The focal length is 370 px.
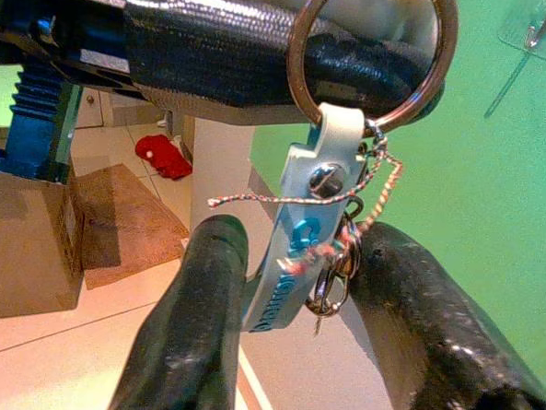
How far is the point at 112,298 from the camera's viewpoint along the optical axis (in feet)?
3.09

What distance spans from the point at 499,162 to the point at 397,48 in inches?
8.79

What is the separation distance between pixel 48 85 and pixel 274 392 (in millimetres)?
754

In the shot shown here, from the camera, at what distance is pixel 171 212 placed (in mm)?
1180

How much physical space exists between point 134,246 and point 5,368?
39.8cm

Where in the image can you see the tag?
[297,239]

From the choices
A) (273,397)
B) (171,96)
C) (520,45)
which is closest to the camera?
(171,96)

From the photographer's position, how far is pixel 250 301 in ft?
0.32

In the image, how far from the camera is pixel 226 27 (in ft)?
0.27

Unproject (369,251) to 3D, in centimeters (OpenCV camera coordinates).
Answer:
(2.2, 1.1, 8.5)

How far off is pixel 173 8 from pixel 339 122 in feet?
0.14

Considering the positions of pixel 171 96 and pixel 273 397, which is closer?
pixel 171 96

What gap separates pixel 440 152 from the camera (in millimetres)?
302

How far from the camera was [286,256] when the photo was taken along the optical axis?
91 millimetres

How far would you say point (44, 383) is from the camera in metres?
0.80

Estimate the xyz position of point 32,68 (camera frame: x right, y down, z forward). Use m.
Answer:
(-0.065, -0.037, 0.100)

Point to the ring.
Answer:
(371, 58)

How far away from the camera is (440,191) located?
307 mm

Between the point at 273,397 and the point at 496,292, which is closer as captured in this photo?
the point at 496,292
